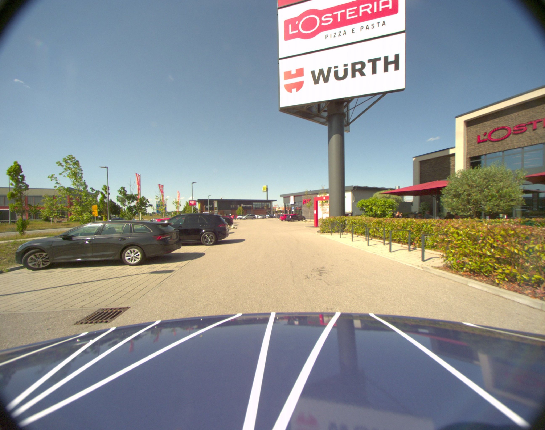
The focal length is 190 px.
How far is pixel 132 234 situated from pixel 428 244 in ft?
34.4

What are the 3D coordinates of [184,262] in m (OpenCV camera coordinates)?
(-3.33, 1.69, 7.17)

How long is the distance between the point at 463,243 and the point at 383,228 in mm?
5525

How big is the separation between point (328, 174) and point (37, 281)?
15.1 metres

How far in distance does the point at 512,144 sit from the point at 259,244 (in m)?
20.0

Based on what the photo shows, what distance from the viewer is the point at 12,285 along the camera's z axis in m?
4.97

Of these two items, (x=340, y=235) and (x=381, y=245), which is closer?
(x=381, y=245)

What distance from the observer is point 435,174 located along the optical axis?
18517 millimetres

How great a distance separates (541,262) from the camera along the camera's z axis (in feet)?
9.62

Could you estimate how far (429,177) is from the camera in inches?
748

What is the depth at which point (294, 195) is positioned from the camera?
46.6 metres

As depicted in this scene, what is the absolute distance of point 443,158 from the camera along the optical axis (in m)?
17.9

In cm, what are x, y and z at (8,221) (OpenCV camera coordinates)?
(-5582, 97, 4032)

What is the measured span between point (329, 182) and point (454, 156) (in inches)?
493

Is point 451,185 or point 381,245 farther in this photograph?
point 381,245

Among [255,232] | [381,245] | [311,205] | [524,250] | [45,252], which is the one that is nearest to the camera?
[524,250]

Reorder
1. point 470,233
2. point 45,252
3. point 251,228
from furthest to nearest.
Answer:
point 251,228 > point 45,252 > point 470,233

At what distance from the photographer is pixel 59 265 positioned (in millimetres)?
5772

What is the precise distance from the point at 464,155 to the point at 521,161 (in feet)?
10.6

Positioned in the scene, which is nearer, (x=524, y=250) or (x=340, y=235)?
(x=524, y=250)

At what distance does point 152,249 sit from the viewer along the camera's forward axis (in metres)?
6.14

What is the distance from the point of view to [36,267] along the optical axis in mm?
5755

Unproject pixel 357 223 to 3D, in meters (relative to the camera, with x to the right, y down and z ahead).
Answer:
(5.14, 0.37, 11.77)
